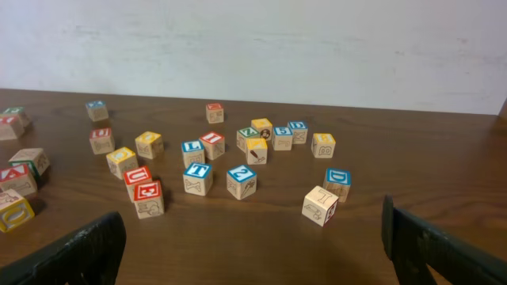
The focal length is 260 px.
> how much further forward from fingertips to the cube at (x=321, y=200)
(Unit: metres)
~0.174 metres
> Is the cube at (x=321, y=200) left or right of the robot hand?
right
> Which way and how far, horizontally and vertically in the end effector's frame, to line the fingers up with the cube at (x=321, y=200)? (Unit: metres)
right: 0.081 metres; down: 0.117 metres
